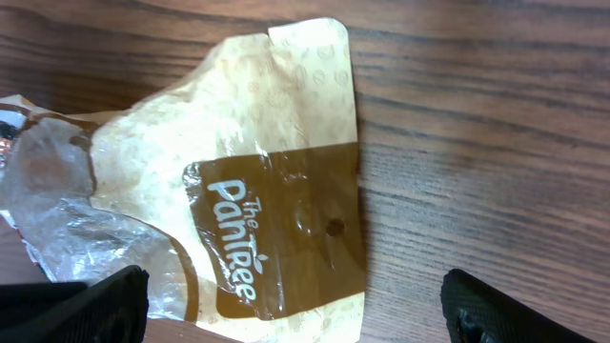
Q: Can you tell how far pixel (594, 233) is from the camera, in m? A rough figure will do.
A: From where the picture was taken, pixel (594, 233) is about 0.11 m away.
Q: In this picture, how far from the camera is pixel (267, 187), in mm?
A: The depth of pixel (267, 187) is 112 mm.
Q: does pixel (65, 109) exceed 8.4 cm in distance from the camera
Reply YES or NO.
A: YES
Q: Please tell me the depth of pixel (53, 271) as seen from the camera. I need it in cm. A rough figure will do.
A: From the lens, pixel (53, 271) is about 15 cm away.
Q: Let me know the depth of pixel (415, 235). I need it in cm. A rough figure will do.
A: Pixel (415, 235) has a depth from the camera of 13 cm.
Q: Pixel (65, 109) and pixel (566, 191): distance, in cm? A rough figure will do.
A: The distance of pixel (65, 109) from pixel (566, 191) is about 24 cm.
